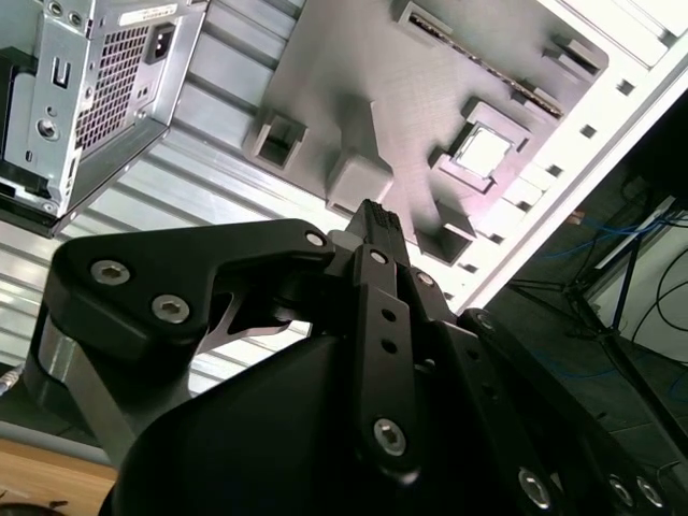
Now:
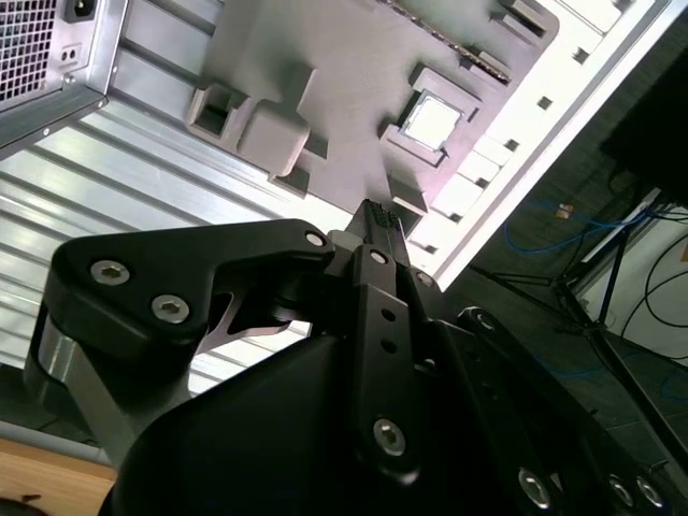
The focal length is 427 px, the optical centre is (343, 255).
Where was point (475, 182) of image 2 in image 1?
[517, 205]
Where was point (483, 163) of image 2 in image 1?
[527, 189]
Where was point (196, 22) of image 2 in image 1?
[259, 57]
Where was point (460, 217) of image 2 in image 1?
[502, 239]
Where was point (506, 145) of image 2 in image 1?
[549, 171]
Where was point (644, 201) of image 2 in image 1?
[658, 209]
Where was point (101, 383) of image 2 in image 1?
on the gripper
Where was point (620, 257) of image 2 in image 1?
[633, 264]
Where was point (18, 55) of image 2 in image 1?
[111, 100]
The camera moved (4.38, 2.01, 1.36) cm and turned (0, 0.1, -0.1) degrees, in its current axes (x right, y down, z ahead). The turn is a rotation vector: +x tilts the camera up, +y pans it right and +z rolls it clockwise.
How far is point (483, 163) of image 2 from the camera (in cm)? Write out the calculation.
Match in image 1: (527, 189)
Lens distortion: small
Corrected for the turn = (527, 189) rotated by (0, -0.1, 0.1) degrees = (526, 189)
Shift in x = 526 - 483 = 43 px
Pixels from centre = 526 - 343 = 183 px
Depth = (focal length * move right - pixels from centre * move ahead) / shift = (427 * 4.38 - 183 * 1.36) / 43 = (1870.26 - 248.88) / 43 = 1621.38 / 43 = 37.7 cm
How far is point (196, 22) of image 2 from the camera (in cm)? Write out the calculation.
Match in image 1: (259, 57)
Lens distortion: small
Corrected for the turn = (259, 57) rotated by (0, -0.1, 0.1) degrees = (259, 57)
Shift in x = 259 - 196 = 63 px
Pixels from centre = 259 - 343 = -84 px
Depth = (focal length * move right - pixels from centre * move ahead) / shift = (427 * 4.38 - (-84) * 1.36) / 63 = (1870.26 - (-114.24)) / 63 = 1984.5 / 63 = 31.5 cm
